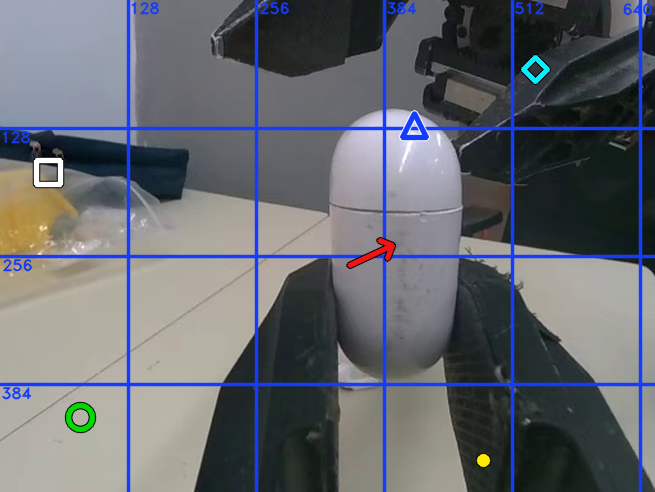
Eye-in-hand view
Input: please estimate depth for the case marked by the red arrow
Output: Roughly 75 millimeters
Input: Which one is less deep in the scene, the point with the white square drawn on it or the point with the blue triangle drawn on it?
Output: The point with the blue triangle drawn on it
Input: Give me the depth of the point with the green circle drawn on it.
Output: Roughly 271 millimeters
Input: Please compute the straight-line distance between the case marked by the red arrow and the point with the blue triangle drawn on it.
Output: Roughly 20 millimeters
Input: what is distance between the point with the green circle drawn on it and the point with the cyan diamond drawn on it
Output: Roughly 273 millimeters
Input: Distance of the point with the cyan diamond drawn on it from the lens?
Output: Roughly 110 millimeters
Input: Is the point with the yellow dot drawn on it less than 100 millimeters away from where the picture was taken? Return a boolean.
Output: True
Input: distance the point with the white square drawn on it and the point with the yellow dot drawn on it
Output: Roughly 512 millimeters
